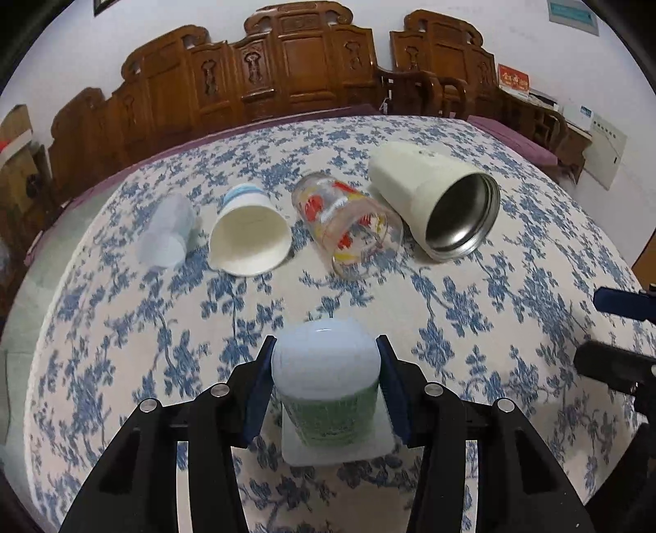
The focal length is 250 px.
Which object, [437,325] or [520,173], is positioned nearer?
[437,325]

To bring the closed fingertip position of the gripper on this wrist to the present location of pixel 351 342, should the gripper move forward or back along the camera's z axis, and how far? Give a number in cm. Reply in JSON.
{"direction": "back", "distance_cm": 2.8}

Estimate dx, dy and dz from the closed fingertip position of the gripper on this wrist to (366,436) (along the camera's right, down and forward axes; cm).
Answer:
(2.4, 6.2, 0.1)

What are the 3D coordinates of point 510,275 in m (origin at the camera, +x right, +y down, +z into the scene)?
(0.181, -0.004, 0.203)

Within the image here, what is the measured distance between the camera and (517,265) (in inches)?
8.30

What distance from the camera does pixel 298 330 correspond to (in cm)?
11.0

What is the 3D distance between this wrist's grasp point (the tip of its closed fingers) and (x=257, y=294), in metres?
0.101

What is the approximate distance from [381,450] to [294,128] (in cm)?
60.8

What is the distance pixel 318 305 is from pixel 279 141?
0.402 m

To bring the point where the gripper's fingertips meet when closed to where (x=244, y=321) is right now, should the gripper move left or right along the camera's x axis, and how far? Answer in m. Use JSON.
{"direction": "left", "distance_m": 0.066}

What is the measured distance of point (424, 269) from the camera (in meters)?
0.215

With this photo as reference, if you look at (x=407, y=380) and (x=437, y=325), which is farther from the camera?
(x=437, y=325)

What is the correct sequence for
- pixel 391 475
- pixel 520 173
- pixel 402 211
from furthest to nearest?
pixel 520 173
pixel 402 211
pixel 391 475

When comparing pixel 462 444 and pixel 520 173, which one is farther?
pixel 520 173

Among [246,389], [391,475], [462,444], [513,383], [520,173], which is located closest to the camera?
[462,444]

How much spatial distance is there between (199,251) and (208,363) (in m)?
0.136

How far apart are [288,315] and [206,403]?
0.423ft

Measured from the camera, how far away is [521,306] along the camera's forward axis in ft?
0.591

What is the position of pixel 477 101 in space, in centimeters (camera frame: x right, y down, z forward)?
(88.2, -104.4, 100.7)

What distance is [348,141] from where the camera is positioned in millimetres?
425

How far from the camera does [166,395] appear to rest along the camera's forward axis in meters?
0.152

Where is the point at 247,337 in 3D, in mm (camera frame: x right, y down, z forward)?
(-61, 45, 182)

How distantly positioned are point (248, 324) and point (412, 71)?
3.063ft

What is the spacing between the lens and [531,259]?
214 millimetres

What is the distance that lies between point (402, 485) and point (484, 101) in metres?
1.728

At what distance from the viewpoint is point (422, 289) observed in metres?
0.202

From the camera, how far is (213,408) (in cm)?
6.6
